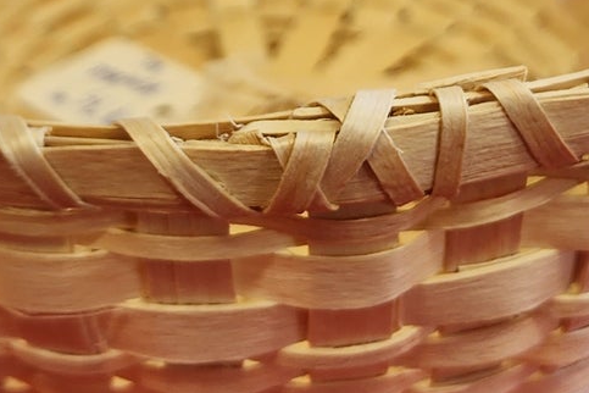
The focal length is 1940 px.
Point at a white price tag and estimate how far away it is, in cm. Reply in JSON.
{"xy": [115, 86], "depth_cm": 34.6}
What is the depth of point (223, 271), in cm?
22.3
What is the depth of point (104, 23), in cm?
36.6
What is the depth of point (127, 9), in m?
0.370
